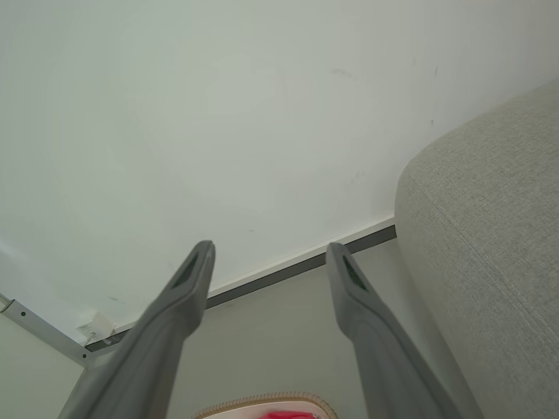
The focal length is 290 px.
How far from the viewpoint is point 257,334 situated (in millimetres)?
726

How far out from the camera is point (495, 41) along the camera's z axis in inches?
20.92

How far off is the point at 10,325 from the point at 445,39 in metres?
1.235

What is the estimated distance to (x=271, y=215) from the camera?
73.3 cm

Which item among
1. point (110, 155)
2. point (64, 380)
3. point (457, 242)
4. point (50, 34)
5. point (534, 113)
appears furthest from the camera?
point (64, 380)

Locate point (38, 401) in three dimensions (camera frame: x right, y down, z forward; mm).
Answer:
(-658, 521, 692)

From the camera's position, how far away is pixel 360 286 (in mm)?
90

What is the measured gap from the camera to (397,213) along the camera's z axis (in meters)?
0.426

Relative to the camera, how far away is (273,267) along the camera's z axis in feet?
2.657

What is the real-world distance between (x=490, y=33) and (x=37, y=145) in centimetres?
96.4

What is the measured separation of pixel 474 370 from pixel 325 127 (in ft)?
1.630

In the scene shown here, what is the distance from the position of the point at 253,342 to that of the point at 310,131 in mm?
533

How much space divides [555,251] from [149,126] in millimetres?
673

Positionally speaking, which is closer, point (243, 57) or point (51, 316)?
point (243, 57)

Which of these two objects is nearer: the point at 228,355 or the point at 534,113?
the point at 534,113

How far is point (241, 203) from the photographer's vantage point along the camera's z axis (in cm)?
71.6

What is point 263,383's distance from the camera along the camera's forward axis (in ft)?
1.975

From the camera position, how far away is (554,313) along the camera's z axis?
0.177 m

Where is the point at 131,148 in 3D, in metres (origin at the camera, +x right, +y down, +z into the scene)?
(-0.336, -0.138, 0.649)

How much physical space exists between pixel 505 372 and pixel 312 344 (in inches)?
18.66

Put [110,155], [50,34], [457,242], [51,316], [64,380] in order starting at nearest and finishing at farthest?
1. [457,242]
2. [50,34]
3. [110,155]
4. [64,380]
5. [51,316]

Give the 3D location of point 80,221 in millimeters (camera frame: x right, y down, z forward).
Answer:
(-539, 32, 754)
